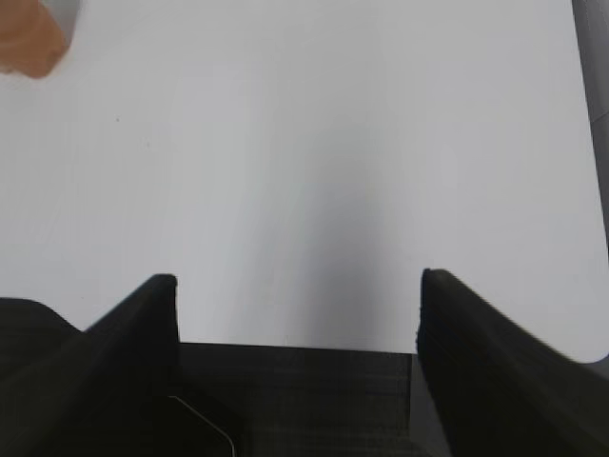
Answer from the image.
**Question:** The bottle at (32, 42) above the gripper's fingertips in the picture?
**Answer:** yes

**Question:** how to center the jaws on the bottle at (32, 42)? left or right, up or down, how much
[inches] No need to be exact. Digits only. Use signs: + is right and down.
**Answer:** (-8, -2)

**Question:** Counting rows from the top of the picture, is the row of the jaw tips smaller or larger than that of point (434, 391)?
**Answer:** smaller

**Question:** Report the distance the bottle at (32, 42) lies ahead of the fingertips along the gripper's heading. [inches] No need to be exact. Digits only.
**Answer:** 11

